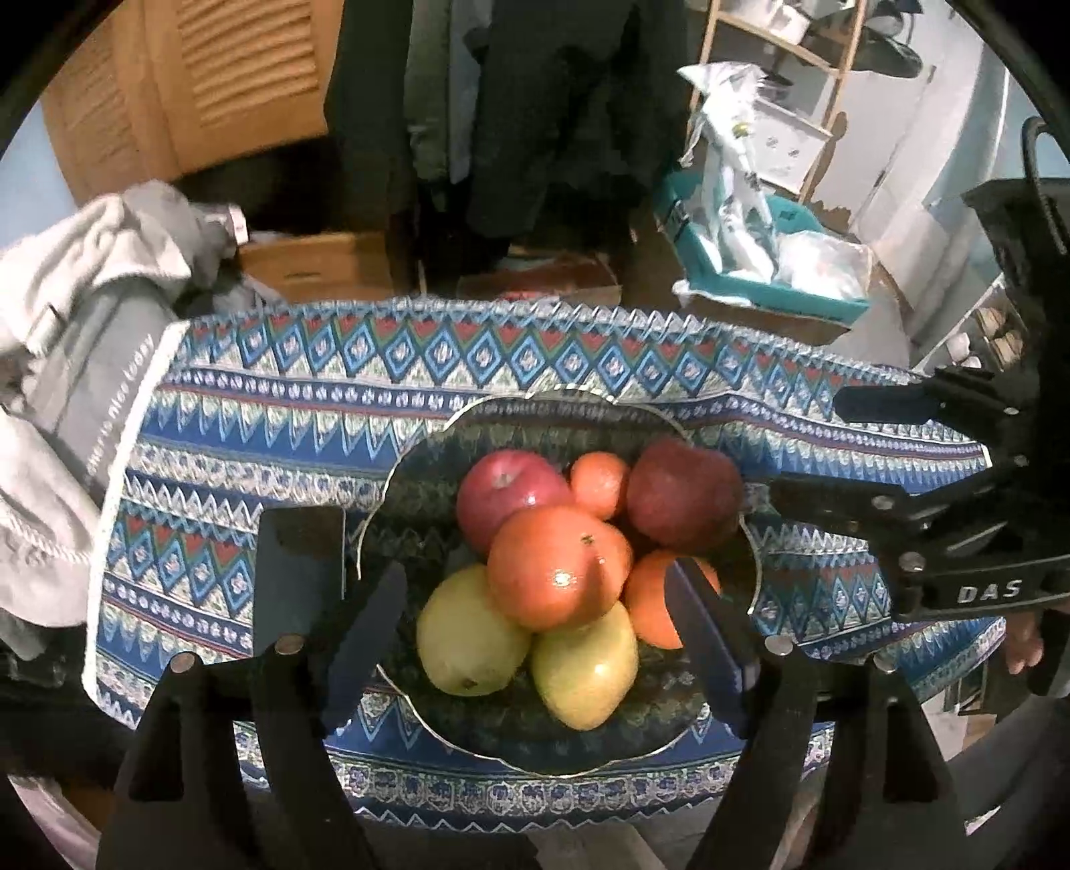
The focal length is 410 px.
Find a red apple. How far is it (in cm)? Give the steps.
Position in the image: (507, 481)
Opposite edges: (458, 522), (552, 465)
Span in pixels = sqrt((552 - 458)^2 + (522 - 465)^2) = 110 px
Physical span ≈ 6.7 cm
Depth = focal length * physical span / span in pixels = 410 * 6.7 / 110 = 25.0 cm
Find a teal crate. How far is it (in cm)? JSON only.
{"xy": [674, 191], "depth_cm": 49.9}
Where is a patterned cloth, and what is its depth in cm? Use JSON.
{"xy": [284, 406], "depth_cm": 29.8}
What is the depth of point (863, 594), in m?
0.270
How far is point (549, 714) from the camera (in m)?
0.220
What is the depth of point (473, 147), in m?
0.383
